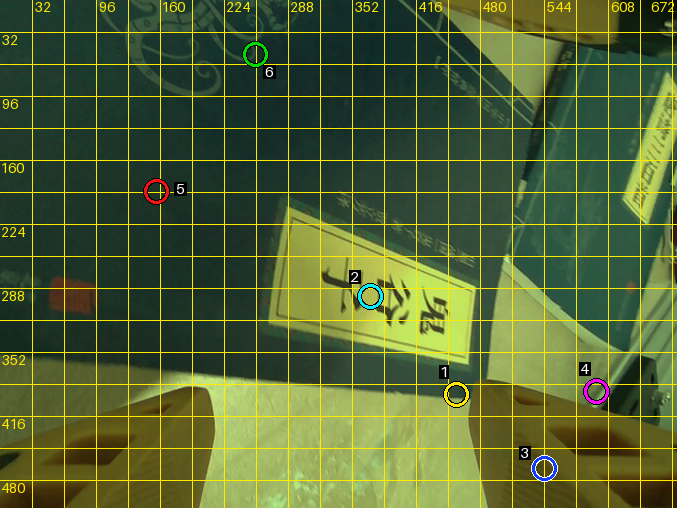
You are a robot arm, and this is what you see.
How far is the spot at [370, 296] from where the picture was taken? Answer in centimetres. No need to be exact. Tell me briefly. Looks like 12 cm.
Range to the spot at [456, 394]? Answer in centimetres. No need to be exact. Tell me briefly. It's about 15 cm away.
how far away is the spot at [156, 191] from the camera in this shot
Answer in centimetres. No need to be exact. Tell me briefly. It's about 9 cm away.
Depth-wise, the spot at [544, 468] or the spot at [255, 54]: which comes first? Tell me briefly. Pretty sure it's the spot at [544, 468].
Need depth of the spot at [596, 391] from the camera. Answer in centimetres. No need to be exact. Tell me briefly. Looks like 28 cm.
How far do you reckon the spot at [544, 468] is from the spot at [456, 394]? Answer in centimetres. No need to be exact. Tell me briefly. My estimate is 9 cm.
